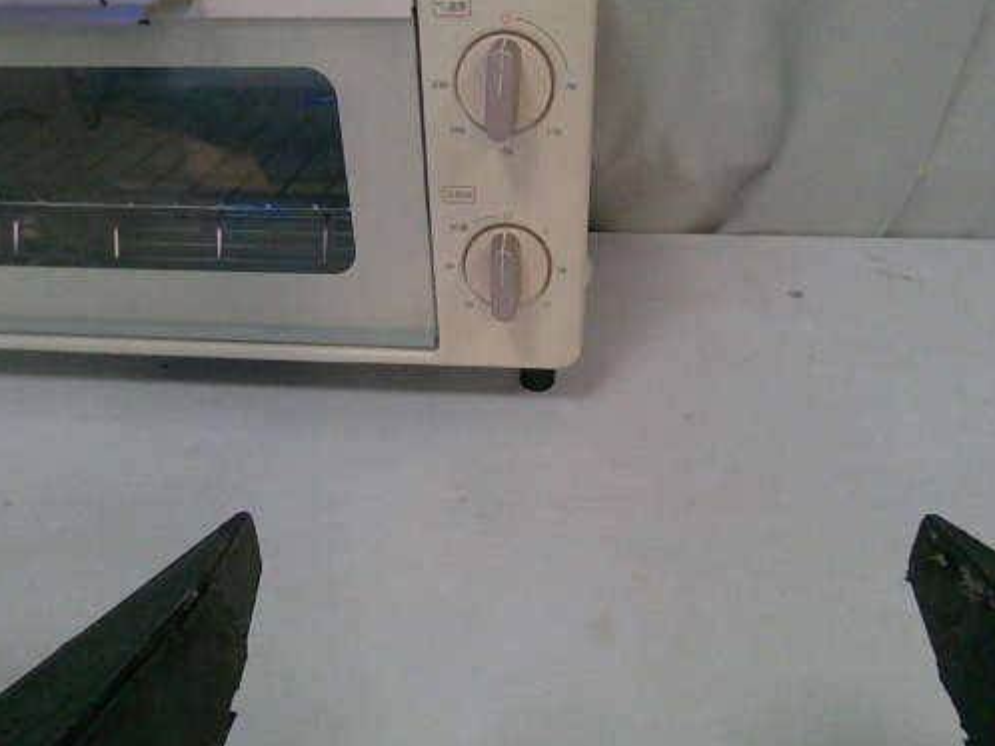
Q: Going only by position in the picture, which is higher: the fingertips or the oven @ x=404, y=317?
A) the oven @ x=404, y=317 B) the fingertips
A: A) the oven @ x=404, y=317
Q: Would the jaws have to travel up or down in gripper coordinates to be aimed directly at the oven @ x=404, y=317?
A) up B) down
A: B) down
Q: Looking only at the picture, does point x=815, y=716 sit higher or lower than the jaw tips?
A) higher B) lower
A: B) lower
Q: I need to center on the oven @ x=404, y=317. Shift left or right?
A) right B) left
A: B) left
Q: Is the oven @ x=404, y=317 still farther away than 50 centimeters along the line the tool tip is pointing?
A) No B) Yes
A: A) No
